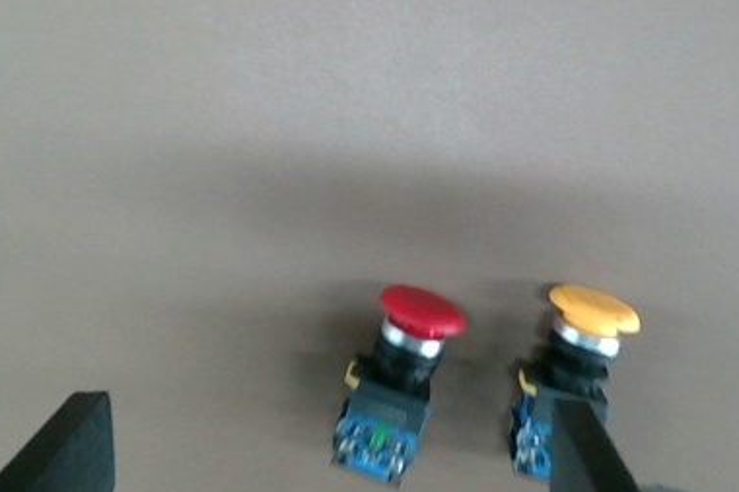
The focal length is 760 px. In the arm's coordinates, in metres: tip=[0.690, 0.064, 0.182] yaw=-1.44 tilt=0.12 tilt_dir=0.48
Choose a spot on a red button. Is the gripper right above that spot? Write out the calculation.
Red button: pixel (415, 310)
Spot straight below the gripper: (377, 273)
Error right in the image: about 0.017 m
Error up in the image: about -0.011 m
Image right, in the arm's axes = (cos(yaw), sin(yaw)) = (cos(-1.44), sin(-1.44)) = (0.130, -0.991)
Image up, in the arm's axes = (-sin(yaw), cos(yaw)) = (0.991, 0.130)
Move = error right * image right + error up * image up = 0.017 * (0.130, -0.991) + (-0.011) * (0.991, 0.130) = (-0.009, -0.018) m
Target = tip + move = (0.690, 0.064) + (-0.009, -0.018) = (0.681, 0.046) m
Distance to move = sqrt((-0.009)^2 + (-0.018)^2) = 0.02012 m
Lined up (within 0.02 m)? 0.02012 >= 0.02, so no
